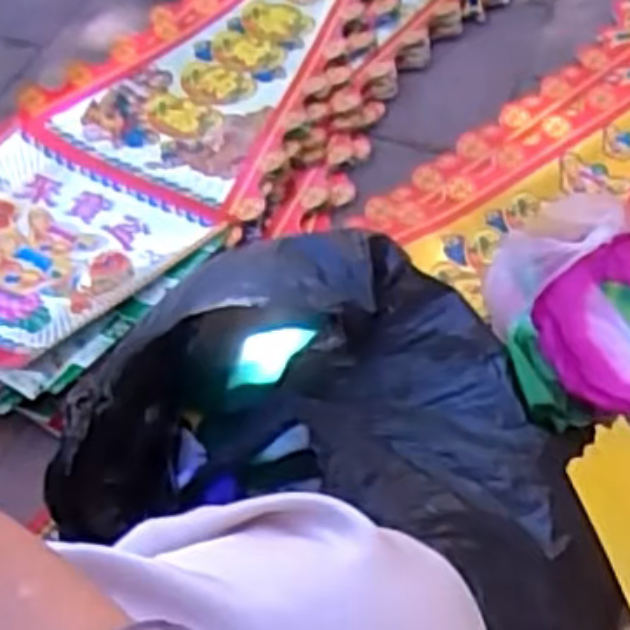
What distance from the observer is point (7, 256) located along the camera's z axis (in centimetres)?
99.0

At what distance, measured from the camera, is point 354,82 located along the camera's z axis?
115.7cm

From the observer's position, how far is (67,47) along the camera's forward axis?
124.3 centimetres

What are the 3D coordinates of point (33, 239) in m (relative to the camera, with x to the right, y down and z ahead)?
(-0.284, -0.076, 1.005)

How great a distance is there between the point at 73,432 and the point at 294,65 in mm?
698

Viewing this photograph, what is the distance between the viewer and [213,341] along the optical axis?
80.6cm

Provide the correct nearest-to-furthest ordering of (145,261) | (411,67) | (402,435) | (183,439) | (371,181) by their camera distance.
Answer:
(402,435), (183,439), (145,261), (371,181), (411,67)

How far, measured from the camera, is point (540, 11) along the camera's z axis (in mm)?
1249

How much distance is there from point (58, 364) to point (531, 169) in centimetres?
52.2

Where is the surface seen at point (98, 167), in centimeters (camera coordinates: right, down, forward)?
(-23.4, -15.9, 106.8)

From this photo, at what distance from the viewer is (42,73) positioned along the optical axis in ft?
3.956

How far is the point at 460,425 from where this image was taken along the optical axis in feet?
2.291

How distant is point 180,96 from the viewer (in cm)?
114.0

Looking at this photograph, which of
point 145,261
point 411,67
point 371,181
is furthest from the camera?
point 411,67

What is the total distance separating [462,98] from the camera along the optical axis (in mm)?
1167

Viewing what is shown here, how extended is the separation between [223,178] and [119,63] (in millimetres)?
218

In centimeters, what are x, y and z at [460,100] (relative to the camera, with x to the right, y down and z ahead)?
(17.0, -25.1, 116.1)

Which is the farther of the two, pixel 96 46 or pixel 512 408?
pixel 96 46

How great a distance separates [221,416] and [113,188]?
1.093ft

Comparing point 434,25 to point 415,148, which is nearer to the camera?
point 415,148

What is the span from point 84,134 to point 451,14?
1.575 feet

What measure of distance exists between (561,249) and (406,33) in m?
0.577
